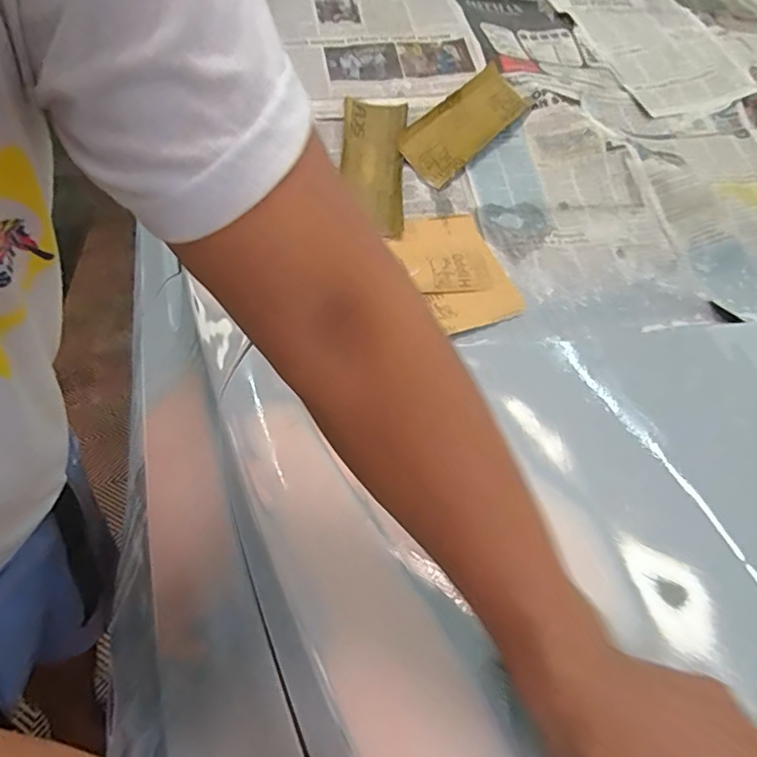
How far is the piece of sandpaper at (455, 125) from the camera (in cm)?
75.1
